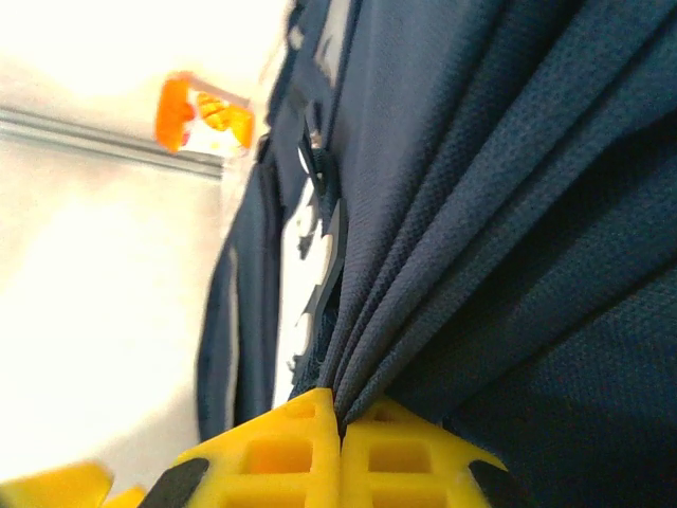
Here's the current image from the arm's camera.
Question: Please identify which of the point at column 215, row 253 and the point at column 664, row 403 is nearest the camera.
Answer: the point at column 664, row 403

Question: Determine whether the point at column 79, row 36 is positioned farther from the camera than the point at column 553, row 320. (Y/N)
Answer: Y

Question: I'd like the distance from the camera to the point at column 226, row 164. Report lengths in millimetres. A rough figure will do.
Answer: around 673 millimetres

